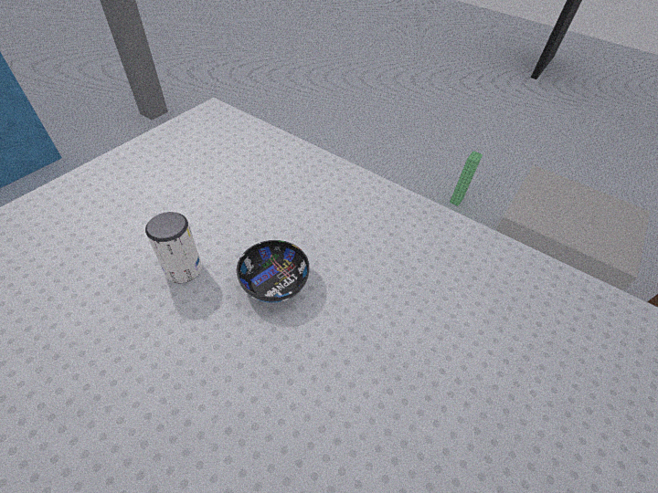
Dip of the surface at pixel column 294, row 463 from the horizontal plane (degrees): 0
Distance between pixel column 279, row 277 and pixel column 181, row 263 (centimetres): 17.0
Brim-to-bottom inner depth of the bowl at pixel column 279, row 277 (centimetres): 3.9
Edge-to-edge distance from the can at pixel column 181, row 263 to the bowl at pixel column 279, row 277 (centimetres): 7.4
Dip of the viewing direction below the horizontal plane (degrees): 50
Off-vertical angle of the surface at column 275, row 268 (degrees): 90
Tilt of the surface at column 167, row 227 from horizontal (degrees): 0
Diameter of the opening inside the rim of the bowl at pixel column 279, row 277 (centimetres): 12.0
